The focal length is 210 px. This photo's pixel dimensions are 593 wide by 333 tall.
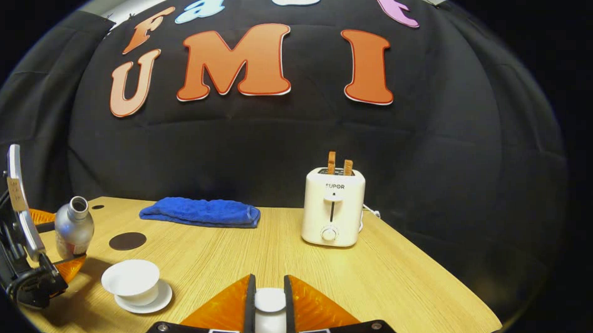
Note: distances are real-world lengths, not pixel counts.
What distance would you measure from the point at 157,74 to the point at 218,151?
0.42 metres

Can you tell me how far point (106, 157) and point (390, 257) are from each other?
40.36 inches

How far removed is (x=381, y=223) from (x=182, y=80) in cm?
77.7

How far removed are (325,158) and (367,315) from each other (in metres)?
0.46

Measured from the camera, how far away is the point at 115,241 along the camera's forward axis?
0.28 metres

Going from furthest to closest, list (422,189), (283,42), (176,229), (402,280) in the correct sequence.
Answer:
(422,189) > (283,42) > (176,229) > (402,280)

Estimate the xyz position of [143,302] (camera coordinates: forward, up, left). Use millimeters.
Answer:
(124, -169, 167)

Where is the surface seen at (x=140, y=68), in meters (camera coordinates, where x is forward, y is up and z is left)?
(0.514, 0.469, 0.570)

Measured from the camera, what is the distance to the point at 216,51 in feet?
1.67

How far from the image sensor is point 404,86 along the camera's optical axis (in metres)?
0.49

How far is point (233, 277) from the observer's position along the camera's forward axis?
258 mm

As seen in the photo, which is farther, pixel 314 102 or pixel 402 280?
pixel 314 102

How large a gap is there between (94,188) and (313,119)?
1005 mm

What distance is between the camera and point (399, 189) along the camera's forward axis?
563 mm

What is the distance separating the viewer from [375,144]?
1.788 ft

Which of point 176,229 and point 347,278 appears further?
point 176,229

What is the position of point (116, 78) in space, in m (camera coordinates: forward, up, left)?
(0.514, 0.477, 0.727)

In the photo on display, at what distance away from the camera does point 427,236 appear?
0.54 m

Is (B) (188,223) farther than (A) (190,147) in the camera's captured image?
No

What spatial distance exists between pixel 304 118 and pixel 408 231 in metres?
0.53

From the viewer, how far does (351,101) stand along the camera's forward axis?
0.52m

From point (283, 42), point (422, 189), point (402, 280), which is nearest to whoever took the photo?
point (402, 280)

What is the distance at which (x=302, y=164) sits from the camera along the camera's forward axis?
1.893ft
